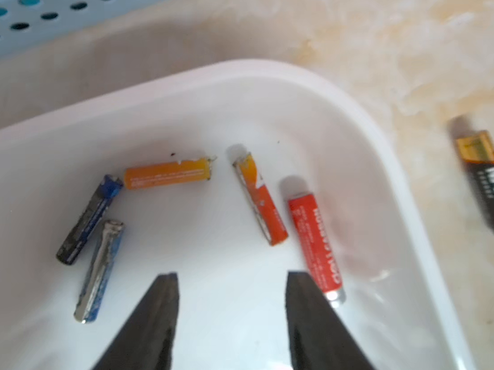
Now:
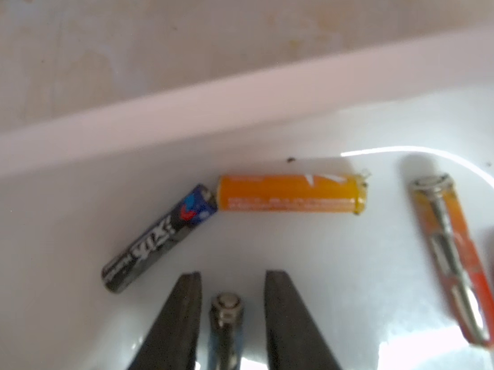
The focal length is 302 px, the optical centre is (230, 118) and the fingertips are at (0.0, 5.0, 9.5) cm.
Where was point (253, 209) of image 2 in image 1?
[146, 184]
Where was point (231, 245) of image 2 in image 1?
[135, 212]
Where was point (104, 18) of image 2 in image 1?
[38, 83]
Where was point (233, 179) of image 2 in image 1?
[133, 168]
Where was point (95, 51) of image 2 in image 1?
[32, 104]
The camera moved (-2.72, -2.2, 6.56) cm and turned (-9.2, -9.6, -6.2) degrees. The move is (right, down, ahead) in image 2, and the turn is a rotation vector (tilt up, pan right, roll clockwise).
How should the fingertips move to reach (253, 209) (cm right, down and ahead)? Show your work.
In image 1: (146, 184)
Lens distortion: small
Corrected for the turn = (146, 184) rotated by (9.2, 9.6, 6.2) degrees = (196, 127)
Disparity in y = 127 - 209 = -82 px
Pixels from centre = 127 - 118 = 9 px
Depth = (focal length · move down - pixels from centre · move ahead) / disparity = (302 · (-2.2) - 9 · 6.56) / (-82) = (-664.4 - 59.04) / (-82) = -723.44 / (-82) = 8.8 cm
Right of the camera ≈ 0.7 cm
Down from the camera ≈ 2.5 cm
Offset = (right, down, depth) - fingertips = (0.7, 2.5, 8.8) - (0.0, 5.0, 9.5) = (0.7, -2.5, -0.7) cm
Would the fingertips close on that exact spot? no
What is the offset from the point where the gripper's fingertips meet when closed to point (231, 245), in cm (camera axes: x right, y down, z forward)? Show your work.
In image 1: (135, 212)
Lens distortion: small
Corrected for the turn = (135, 212) rotated by (9.2, 9.6, 6.2) degrees = (184, 151)
Disparity in y = 151 - 245 = -94 px
Pixels from centre = 151 - 118 = 33 px
Depth = (focal length · move down - pixels from centre · move ahead) / disparity = (302 · (-2.2) - 33 · 6.56) / (-94) = (-664.4 - 216.48) / (-94) = -880.88 / (-94) = 9.4 cm
Right of the camera ≈ 0.0 cm
Down from the camera ≈ 3.7 cm
Offset = (right, down, depth) - fingertips = (0.0, 3.7, 9.4) - (0.0, 5.0, 9.5) = (0.0, -1.3, -0.1) cm
Would the fingertips close on that exact spot? maybe
